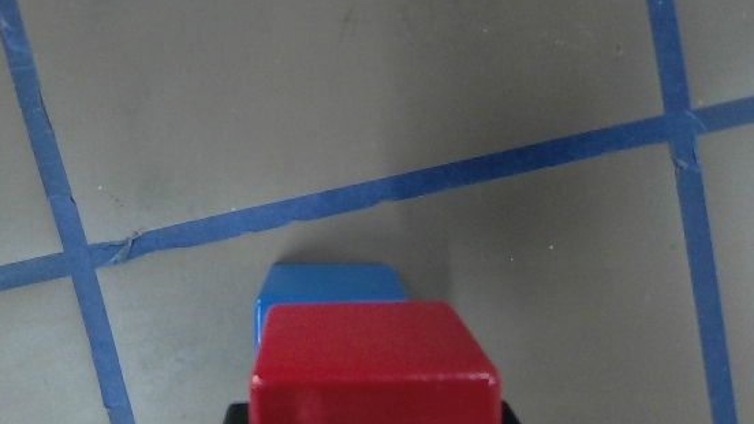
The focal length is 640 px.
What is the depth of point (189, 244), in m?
0.249
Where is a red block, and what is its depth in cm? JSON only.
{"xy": [376, 408], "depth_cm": 13.2}
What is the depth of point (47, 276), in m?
0.252
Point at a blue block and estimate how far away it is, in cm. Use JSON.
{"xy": [291, 282], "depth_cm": 22.4}
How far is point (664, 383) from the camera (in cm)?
25.2
